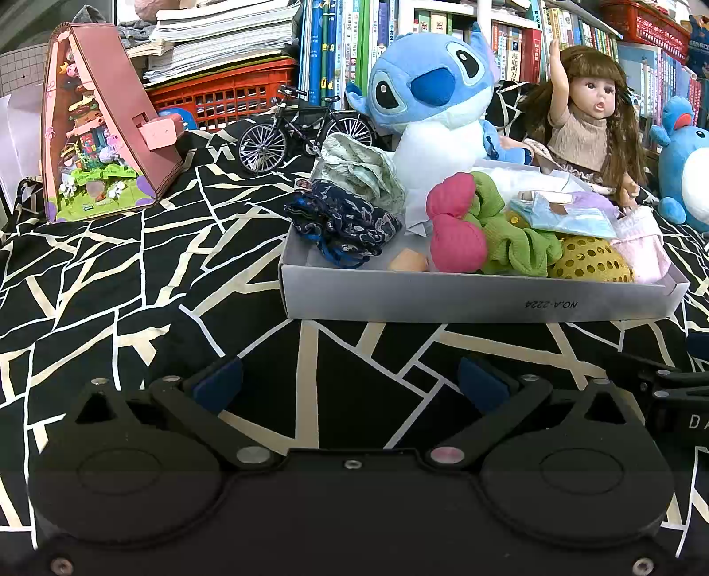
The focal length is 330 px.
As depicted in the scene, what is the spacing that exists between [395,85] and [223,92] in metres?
0.232

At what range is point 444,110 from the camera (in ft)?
0.999

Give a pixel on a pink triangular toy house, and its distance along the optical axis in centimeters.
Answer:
[98, 133], 26.8 centimeters

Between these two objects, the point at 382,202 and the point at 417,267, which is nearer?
the point at 417,267

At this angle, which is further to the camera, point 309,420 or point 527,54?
point 527,54

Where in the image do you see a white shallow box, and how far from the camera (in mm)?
(443,304), 171 mm

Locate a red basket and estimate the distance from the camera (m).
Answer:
(226, 95), 0.372 m

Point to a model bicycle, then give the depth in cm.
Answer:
(306,129), 39.0 cm

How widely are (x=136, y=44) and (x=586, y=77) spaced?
0.661 meters

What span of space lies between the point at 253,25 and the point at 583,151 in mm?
467

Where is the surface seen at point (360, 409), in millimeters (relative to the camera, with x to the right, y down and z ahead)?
(3, 57, 139)

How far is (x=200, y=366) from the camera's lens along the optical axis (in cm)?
15.1

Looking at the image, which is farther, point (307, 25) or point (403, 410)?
point (307, 25)

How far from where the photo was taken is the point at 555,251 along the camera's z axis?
0.181 meters

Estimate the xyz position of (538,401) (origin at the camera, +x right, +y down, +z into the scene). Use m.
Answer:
(0.047, 0.031, 0.070)

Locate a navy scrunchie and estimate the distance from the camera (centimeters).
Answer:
(346, 219), 20.2 centimeters

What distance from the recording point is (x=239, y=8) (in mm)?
294

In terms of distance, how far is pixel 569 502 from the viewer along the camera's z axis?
0.036 meters

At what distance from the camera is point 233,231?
258 millimetres

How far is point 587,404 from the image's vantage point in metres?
0.063

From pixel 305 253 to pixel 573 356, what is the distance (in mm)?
172

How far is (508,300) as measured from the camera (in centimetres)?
16.7

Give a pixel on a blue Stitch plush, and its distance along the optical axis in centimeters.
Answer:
[434, 98], 29.4 centimeters
